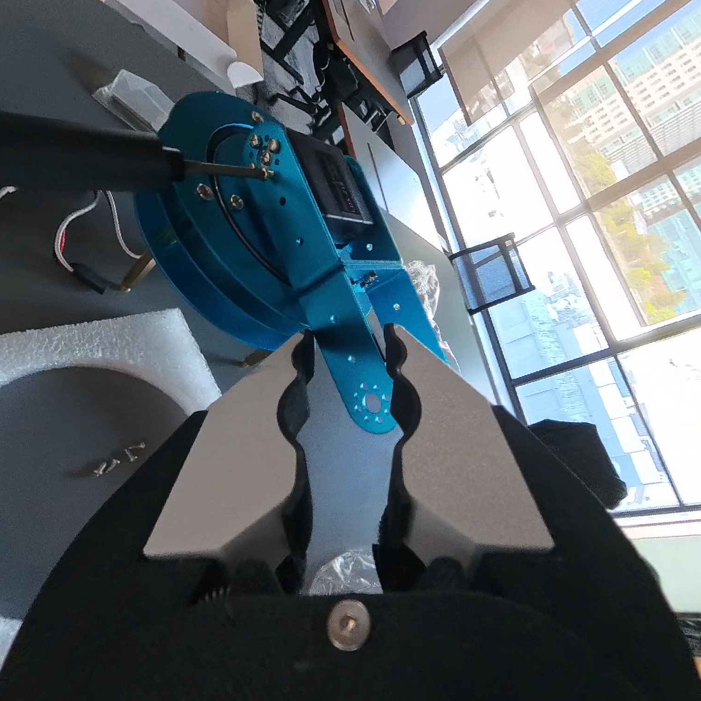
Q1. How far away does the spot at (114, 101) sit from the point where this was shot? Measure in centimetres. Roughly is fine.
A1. ~22 centimetres.

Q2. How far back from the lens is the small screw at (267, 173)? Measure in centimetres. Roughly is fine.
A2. ~15 centimetres.

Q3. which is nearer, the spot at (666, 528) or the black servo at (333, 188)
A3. The black servo at (333, 188).

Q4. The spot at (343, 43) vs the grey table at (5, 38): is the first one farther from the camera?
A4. Yep.

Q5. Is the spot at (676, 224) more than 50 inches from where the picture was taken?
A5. Yep.

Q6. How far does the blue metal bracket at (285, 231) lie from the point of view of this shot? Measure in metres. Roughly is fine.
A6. ~0.15 metres.

